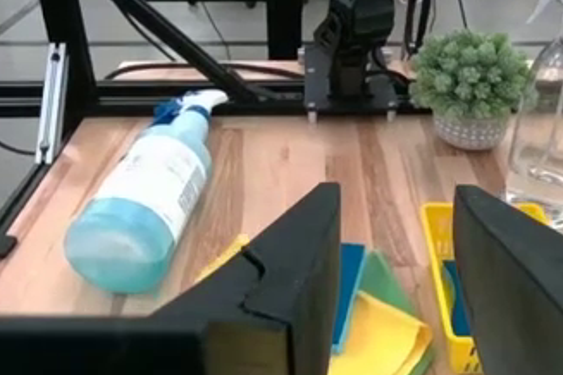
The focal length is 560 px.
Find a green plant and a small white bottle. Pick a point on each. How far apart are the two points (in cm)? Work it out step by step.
Green plant: at (470, 67), depth ≈ 63.5 cm
Small white bottle: at (129, 222), depth ≈ 46.3 cm
Offset across the image ≈ 34.8 cm
Depth offset = 63.5 - 46.3 = 17.2 cm
Distance = sqrt(offset across the image^2 + depth offset^2) = sqrt(34.8^2 + 17.2^2) = 38.8 cm
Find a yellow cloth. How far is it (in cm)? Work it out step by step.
Location: (386, 343)
Edges: (344, 343), (407, 374)
Size in the image = sqrt((407 - 344)^2 + (374 - 343)^2) = 70 px
Physical size ≈ 5.4 cm
Distance = focal length * physical size / size in the image = 560 * 5.4 / 70 = 43.2 cm
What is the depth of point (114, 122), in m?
0.746
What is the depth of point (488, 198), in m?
0.097
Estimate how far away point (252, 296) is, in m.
0.064
